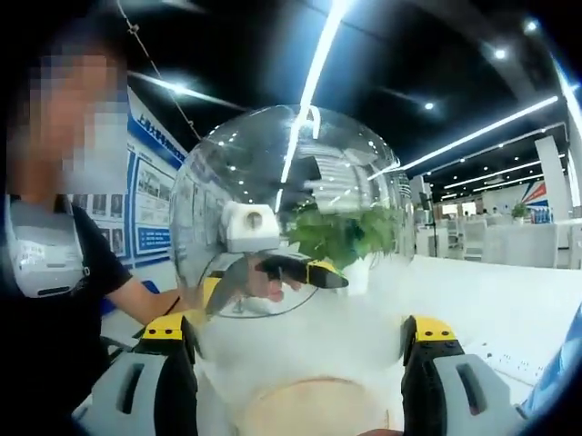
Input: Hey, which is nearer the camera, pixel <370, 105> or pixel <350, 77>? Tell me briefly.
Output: Comparing how far pixel <370, 105> and pixel <350, 77> are from the camera, the nearer is pixel <350, 77>.
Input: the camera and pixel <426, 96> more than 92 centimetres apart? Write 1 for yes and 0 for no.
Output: 1
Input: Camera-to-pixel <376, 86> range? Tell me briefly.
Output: In this image, the depth of pixel <376, 86> is roughly 200 centimetres.
